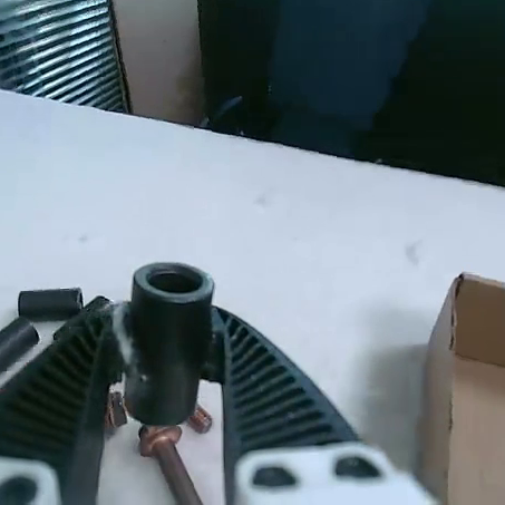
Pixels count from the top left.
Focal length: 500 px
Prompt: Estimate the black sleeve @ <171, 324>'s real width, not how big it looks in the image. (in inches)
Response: Just about 0.8 in.

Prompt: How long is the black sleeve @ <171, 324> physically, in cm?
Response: My estimate is 4.2 cm.

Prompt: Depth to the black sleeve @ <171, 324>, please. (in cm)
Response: Close to 11.6 cm.

